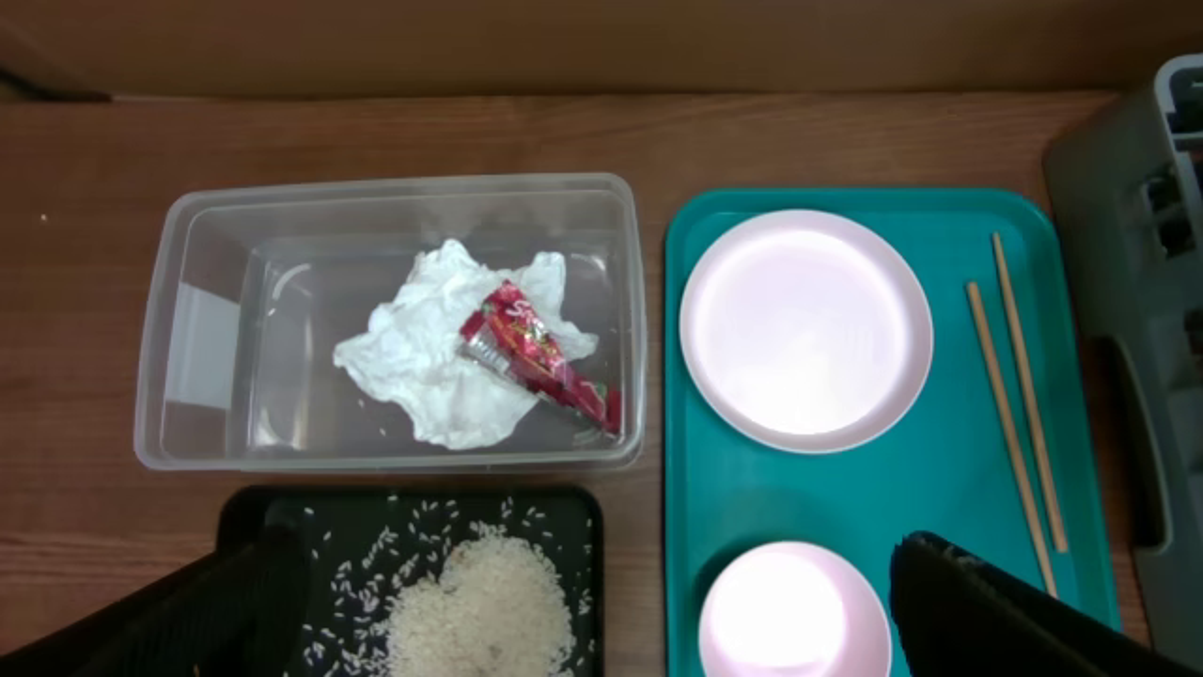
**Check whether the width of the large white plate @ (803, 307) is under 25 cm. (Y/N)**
Y

